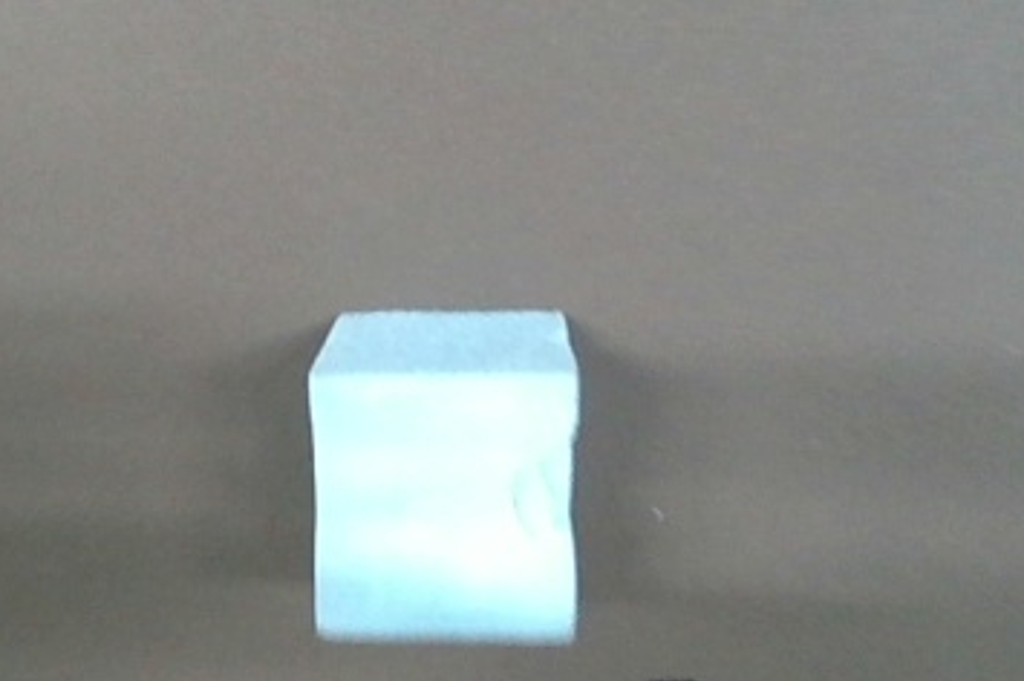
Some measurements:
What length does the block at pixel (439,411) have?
Roughly 7.8 centimeters.
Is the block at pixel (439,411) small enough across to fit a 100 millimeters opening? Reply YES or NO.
YES.
